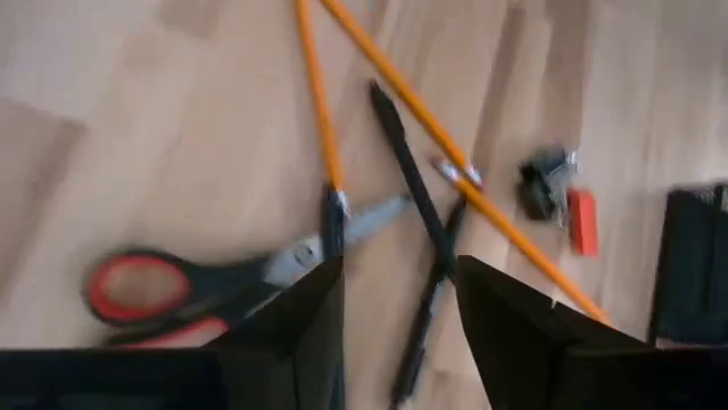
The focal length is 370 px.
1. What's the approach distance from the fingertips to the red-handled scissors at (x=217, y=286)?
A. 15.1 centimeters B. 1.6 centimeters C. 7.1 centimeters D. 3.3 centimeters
C. 7.1 centimeters
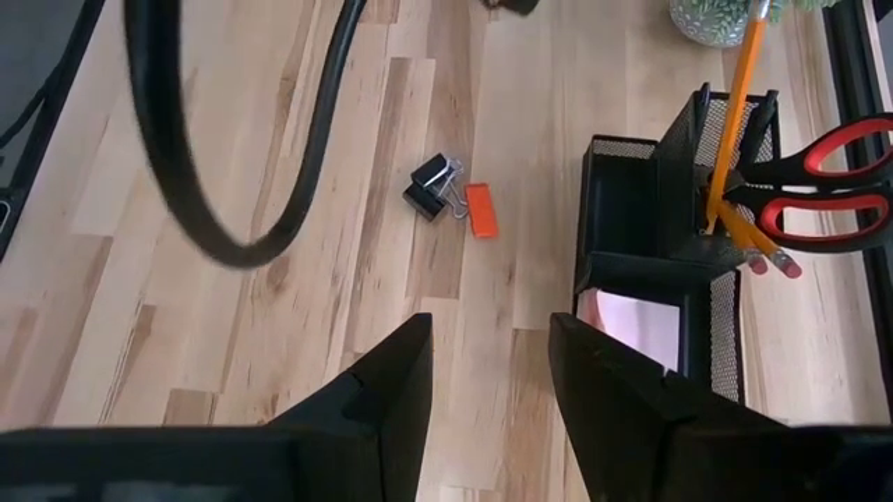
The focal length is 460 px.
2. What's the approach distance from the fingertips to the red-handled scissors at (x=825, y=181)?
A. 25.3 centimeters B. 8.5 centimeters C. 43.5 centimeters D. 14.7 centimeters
D. 14.7 centimeters
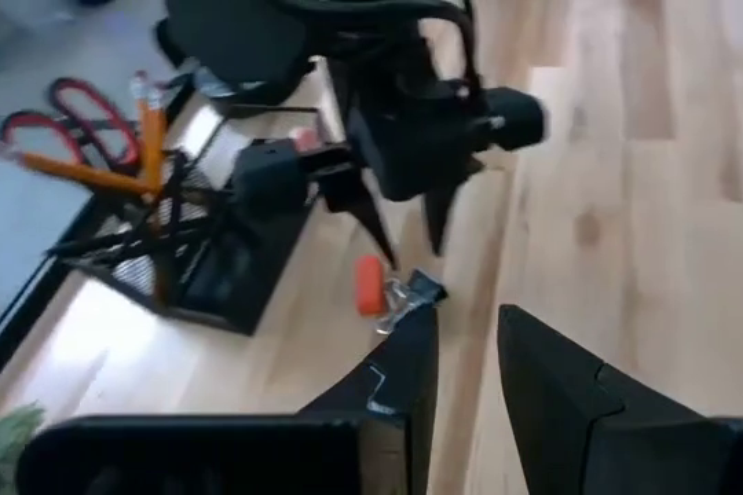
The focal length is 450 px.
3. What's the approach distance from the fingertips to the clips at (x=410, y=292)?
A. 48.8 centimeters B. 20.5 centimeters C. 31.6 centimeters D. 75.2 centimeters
B. 20.5 centimeters
